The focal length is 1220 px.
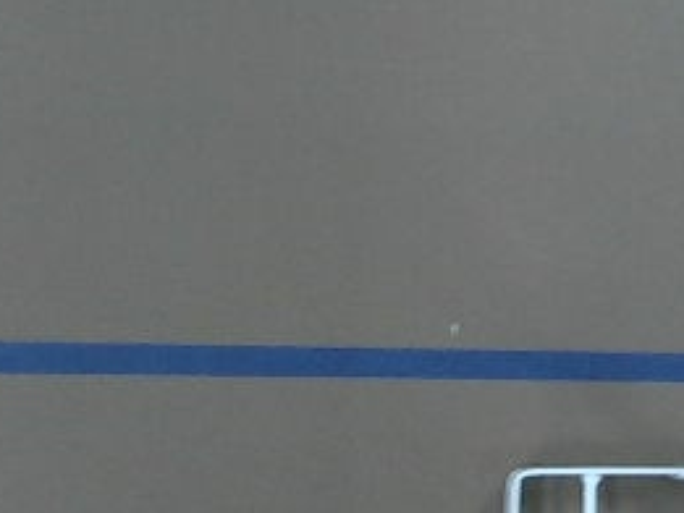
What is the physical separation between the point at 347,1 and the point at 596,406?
0.165m

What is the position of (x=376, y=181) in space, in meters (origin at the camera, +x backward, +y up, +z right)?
(-0.418, 0.026, 0.012)

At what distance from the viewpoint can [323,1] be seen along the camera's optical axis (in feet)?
1.399

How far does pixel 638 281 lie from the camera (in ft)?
1.357

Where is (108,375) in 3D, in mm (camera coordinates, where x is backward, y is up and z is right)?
(-410, -39, -75)

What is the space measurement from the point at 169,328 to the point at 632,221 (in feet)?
0.530

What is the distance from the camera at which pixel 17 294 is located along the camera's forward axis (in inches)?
16.27

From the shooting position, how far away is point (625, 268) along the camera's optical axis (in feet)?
1.359

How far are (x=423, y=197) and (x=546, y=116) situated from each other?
5.2cm

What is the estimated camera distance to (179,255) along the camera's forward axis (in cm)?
41.5

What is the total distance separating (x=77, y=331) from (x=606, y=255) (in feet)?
0.585

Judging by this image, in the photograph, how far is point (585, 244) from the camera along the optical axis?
415 millimetres

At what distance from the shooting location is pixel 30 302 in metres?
0.413

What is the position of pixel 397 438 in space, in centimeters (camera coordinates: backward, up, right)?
(-40.7, -6.1, 1.8)

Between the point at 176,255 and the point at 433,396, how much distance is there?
9.7 cm

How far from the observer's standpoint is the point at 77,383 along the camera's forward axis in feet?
1.344

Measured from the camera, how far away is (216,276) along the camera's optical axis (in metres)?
0.414

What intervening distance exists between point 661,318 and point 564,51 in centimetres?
10.0
